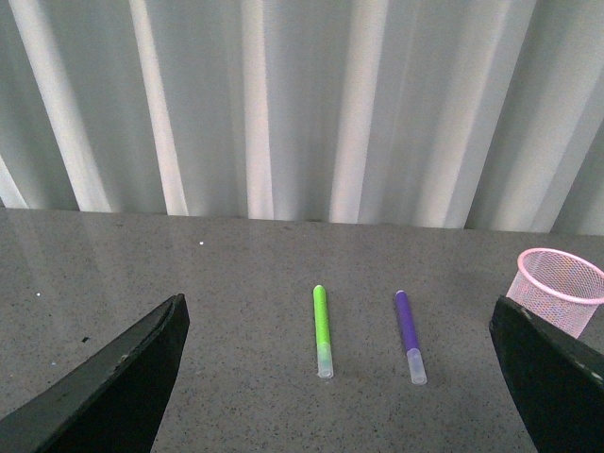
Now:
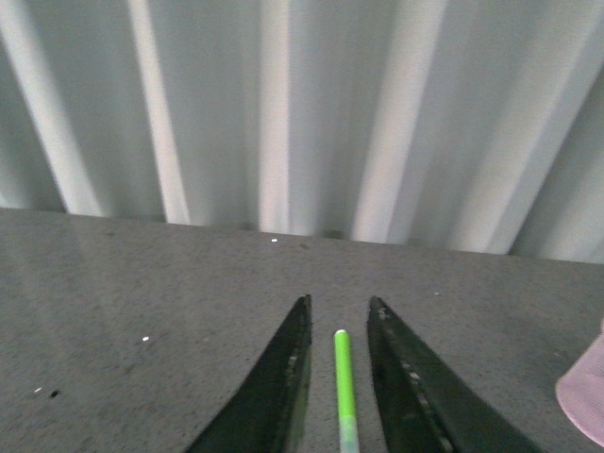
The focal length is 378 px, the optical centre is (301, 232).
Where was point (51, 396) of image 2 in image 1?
[82, 341]
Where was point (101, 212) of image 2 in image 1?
[110, 208]
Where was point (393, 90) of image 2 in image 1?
[352, 90]
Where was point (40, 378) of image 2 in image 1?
[72, 329]
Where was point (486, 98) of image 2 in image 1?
[430, 95]
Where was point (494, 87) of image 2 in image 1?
[436, 85]
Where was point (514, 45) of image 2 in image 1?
[447, 52]
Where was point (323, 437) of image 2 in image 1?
[304, 359]
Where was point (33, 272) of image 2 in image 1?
[56, 255]
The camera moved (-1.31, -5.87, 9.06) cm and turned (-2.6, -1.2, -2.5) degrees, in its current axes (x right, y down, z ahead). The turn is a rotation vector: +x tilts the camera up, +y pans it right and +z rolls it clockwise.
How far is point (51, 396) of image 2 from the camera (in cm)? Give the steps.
Match in image 1: (82, 341)
Lens distortion: small
Without the rotation = (82, 341) rotated by (2.6, 1.2, 2.5) degrees = (91, 312)
Parallax in y = 312 - 396 = -84 px
Pixels from centre = 312 - 232 = 80 px
Depth = (focal length × move down - pixels from centre × move ahead) / parallax = (378 × (-5.87) - 80 × 9.06) / (-84) = (-2218.86 - 724.8) / (-84) = -2943.66 / (-84) = 35.0 cm
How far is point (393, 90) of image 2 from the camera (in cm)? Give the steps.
Match in image 1: (352, 90)
Lens distortion: small
Without the rotation = (352, 90) rotated by (2.6, 1.2, 2.5) degrees = (368, 72)
Parallax in x = 368 - 393 = -25 px
Pixels from centre = 368 - 301 = 67 px
Depth = (focal length × move right - pixels from centre × move ahead) / parallax = (378 × (-1.31) - 67 × 9.06) / (-25) = (-495.18 - 607.02) / (-25) = -1102.2 / (-25) = 44.1 cm
